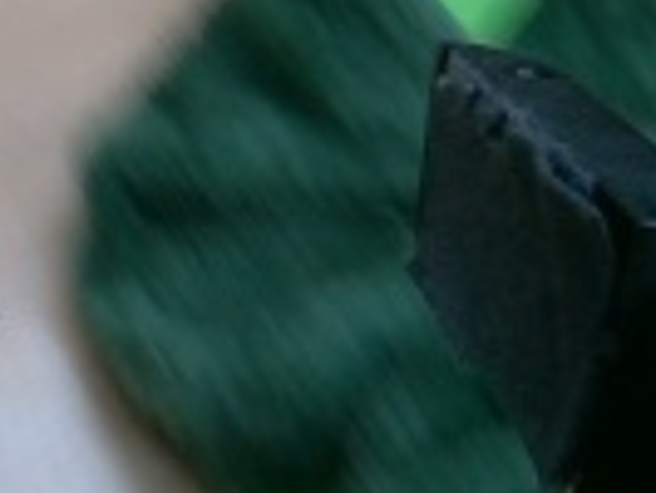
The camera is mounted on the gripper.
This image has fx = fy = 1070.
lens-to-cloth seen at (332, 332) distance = 6.1 in
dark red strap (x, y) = not in view
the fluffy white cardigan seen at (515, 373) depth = not in frame
